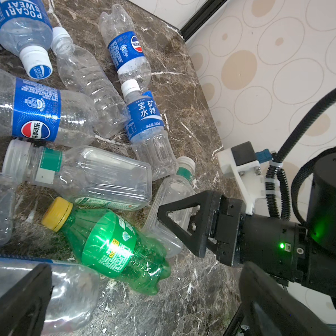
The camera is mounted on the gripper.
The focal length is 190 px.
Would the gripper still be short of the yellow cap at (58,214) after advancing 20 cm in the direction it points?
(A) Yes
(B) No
B

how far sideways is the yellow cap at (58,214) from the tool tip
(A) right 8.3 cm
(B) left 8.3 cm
B

